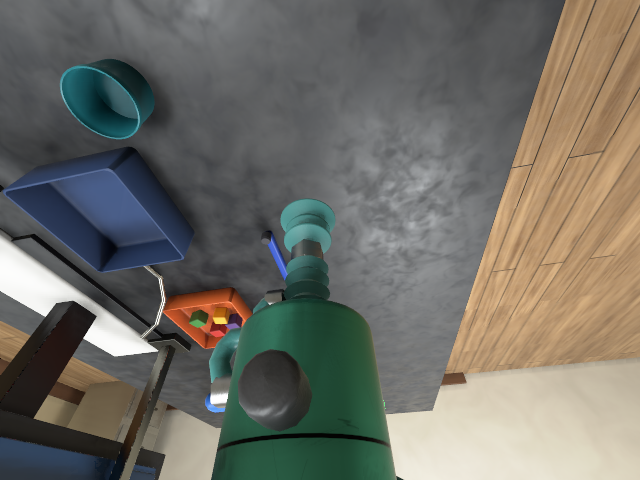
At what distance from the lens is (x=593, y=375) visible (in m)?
2.705

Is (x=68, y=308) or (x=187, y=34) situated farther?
(x=68, y=308)

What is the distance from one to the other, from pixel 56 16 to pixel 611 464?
3913mm

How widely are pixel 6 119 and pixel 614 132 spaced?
1.754 meters

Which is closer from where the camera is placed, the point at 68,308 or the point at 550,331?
the point at 68,308

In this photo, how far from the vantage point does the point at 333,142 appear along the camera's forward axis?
1.089 ft

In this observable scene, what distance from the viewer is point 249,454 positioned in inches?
1.97

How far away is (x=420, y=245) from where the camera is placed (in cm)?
46.2

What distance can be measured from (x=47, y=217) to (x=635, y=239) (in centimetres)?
243.6

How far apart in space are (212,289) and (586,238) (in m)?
1.967

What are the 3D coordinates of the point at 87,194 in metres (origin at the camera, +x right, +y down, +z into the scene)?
(-0.315, -0.062, 0.371)

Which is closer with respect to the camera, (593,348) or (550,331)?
(550,331)

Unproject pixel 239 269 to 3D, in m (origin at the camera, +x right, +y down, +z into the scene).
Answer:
(-0.145, 0.053, 0.493)

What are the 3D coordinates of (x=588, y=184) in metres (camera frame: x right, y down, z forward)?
(1.250, -0.258, 1.273)

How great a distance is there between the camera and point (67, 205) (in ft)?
1.226

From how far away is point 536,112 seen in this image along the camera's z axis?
1.038 meters

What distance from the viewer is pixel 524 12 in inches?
9.86

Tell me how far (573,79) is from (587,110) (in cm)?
16.2

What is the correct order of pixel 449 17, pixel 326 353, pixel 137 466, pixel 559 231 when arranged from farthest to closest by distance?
pixel 559 231 → pixel 137 466 → pixel 449 17 → pixel 326 353

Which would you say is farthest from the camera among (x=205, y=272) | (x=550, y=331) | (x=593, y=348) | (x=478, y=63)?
(x=593, y=348)

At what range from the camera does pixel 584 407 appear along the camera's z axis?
2549 mm

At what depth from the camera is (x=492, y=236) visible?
1.495m

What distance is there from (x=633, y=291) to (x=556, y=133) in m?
1.676
